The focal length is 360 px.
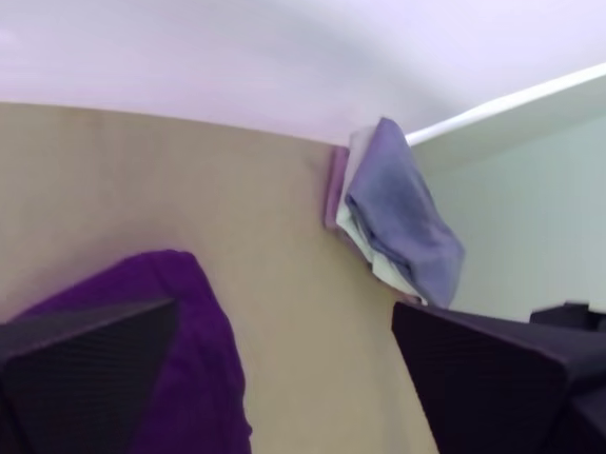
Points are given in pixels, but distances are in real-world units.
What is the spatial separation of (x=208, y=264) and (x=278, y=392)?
15.4cm

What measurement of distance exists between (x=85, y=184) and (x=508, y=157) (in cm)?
188.1

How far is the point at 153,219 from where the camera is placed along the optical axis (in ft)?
0.970

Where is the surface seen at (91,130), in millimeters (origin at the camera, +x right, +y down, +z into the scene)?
(-180, -83, 265)

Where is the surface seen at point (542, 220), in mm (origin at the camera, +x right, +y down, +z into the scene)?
(1221, -25, 1565)

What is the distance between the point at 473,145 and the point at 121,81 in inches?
55.16

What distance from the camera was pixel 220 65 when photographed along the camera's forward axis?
409 millimetres

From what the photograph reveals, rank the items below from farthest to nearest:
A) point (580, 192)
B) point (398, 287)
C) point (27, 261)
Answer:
point (580, 192), point (398, 287), point (27, 261)

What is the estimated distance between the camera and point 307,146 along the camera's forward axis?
497mm

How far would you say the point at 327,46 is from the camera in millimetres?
435

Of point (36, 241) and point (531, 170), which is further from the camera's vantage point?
point (531, 170)

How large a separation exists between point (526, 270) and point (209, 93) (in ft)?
5.872

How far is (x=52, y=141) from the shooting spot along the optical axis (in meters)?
0.235

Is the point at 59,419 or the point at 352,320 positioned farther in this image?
the point at 352,320

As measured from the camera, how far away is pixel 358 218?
1.493 feet

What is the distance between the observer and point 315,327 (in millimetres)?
419

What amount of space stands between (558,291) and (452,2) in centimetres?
171.3

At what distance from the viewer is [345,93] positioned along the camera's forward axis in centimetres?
59.0

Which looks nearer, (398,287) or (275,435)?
(275,435)

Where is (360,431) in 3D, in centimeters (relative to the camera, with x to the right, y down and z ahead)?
(8.2, 27.9, 43.7)

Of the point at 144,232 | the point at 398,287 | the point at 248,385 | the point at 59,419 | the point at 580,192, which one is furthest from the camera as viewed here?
the point at 580,192

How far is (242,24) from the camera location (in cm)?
34.4

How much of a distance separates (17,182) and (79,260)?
7.8cm
